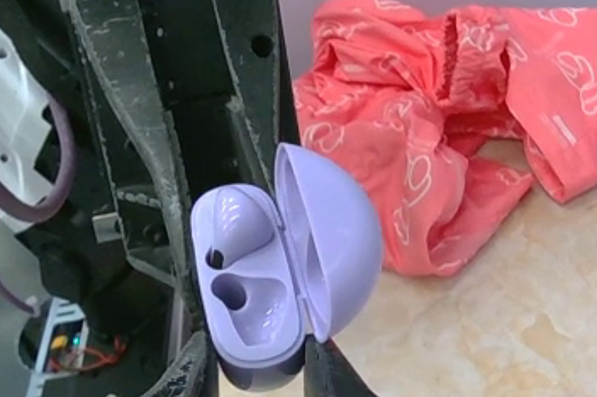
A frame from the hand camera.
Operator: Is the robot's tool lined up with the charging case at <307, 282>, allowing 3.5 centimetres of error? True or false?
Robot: true
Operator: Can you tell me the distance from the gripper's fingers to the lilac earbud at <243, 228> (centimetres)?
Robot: 2.7 centimetres
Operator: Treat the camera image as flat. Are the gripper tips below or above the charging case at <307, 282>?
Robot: below
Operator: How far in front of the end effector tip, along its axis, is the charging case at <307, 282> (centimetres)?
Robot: 0.6 centimetres
